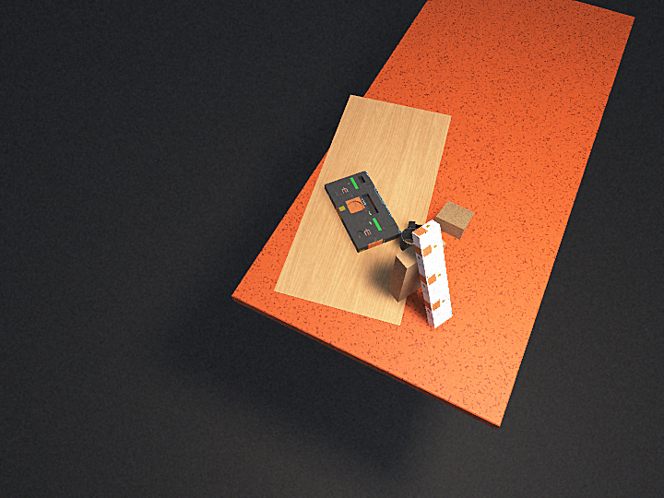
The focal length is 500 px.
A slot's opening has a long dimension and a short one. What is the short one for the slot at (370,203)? 1.6 centimeters.
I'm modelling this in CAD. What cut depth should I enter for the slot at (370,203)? 1.2 centimeters.
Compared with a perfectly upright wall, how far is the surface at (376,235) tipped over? 89 deg.
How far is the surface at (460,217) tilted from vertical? 63 deg.
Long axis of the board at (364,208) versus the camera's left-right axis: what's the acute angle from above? 67 deg.
